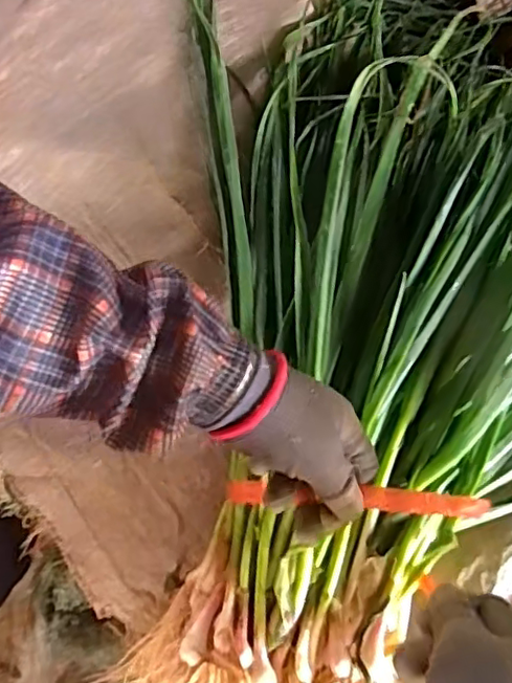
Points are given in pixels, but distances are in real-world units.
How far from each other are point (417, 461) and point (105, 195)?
1.205ft

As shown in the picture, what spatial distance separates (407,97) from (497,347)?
8.63 inches

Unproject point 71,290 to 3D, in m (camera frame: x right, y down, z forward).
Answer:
(-0.094, -0.028, 0.317)

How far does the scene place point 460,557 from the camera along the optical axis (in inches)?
19.77

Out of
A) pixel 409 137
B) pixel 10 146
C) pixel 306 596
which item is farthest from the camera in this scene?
pixel 10 146

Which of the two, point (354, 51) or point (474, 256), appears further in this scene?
point (354, 51)

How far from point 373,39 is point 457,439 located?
0.385 m

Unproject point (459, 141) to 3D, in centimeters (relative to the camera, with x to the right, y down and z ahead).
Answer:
(17.7, -17.4, 49.8)

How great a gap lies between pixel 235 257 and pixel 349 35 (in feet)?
0.840

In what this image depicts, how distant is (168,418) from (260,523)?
18.1 centimetres

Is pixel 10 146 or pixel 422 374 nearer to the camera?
pixel 422 374

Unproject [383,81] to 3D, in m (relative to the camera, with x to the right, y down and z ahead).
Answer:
(0.119, -0.242, 0.525)

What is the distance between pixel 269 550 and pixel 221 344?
0.198m

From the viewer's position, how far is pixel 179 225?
1.902ft

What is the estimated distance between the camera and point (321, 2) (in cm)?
55.9

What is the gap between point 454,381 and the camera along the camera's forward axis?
47.2 centimetres

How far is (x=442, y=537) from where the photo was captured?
44.5 cm

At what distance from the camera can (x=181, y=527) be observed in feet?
1.820

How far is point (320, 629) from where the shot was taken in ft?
1.481

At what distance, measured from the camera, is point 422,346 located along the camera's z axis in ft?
1.513

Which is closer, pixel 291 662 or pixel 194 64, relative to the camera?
pixel 291 662

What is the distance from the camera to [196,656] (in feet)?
1.506

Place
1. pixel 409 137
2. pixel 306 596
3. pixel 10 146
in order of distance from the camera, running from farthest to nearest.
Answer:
1. pixel 10 146
2. pixel 409 137
3. pixel 306 596
